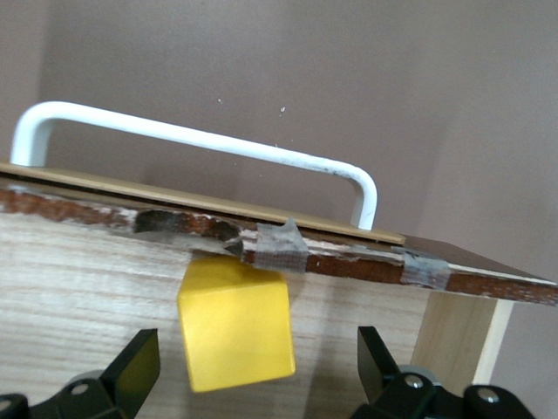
Which side of the white handle, left or right as the camera sees it, would you poke so that it slides closer to the yellow block @ column 233, row 303?
[1] right
[2] left
2
With x increasing toward the image's left edge, which of the yellow block @ column 233, row 303 or the white handle has the larger x?
[1] the white handle
[2] the yellow block
1
If a printer prints this photo starting from its top edge, which of the yellow block @ column 233, row 303 or the white handle gets printed first?
[1] the white handle
[2] the yellow block
1
